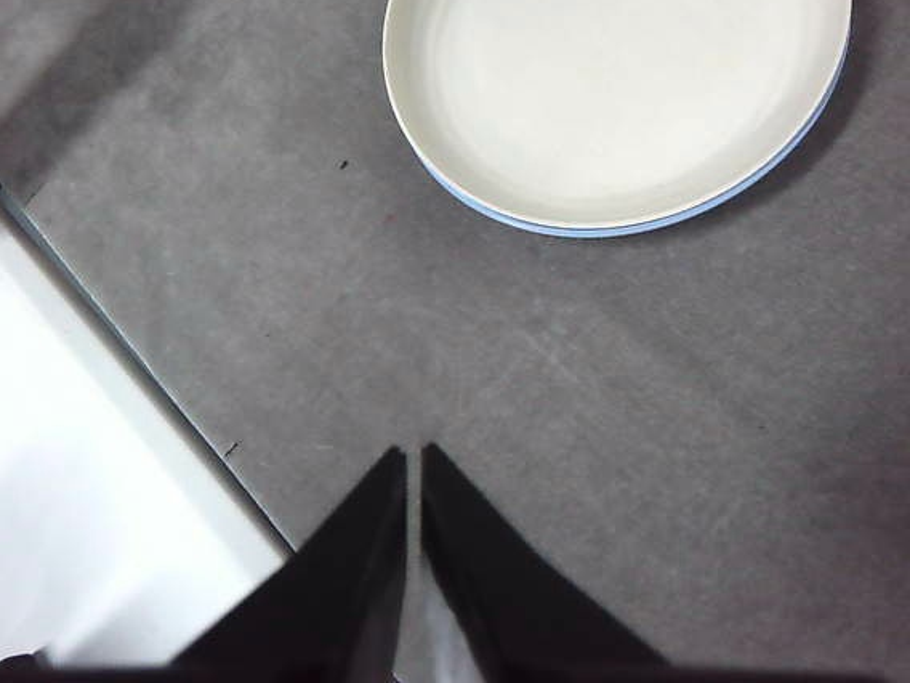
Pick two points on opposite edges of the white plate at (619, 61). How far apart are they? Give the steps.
Actual size ≈ 19.5 cm
Edge pixels: (385, 75), (840, 75)
Size in pixels = 840 − 385 = 455 px
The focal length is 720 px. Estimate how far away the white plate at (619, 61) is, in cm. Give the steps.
Distance = focal length × actual size / size in pixels = 720 × 19.5 / 455 = 30.9 cm
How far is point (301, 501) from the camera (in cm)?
33.9
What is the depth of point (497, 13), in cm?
37.1
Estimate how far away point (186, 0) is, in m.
0.455
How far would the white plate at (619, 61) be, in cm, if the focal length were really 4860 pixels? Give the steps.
Distance = focal length × actual size / size in pixels = 4860 × 19.5 / 455 = 208.3 cm
